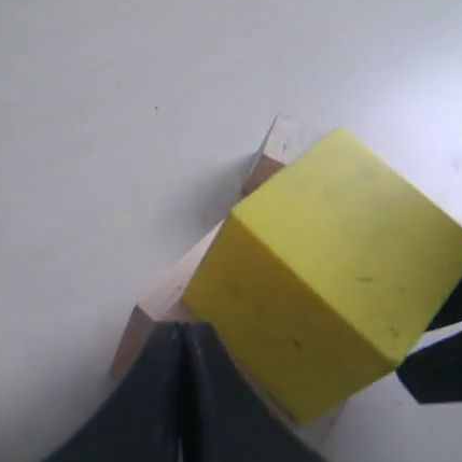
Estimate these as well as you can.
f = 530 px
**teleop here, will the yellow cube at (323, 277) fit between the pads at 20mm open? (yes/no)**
No

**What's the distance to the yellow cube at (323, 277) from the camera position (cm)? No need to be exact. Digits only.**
15

